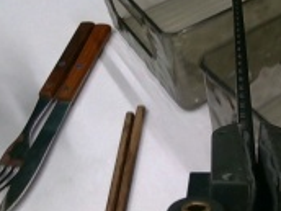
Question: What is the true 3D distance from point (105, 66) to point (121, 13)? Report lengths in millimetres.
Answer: Estimated: 52 millimetres.

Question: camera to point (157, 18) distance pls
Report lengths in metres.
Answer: Depth: 0.370 metres.

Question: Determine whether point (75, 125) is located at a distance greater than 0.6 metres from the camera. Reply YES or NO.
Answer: NO.

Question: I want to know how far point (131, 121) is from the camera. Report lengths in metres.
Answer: Close to 0.283 metres.

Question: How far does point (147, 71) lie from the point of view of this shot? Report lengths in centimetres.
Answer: Somewhere near 32.4 centimetres.

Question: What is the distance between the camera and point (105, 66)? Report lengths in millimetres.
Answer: 342 millimetres or so.

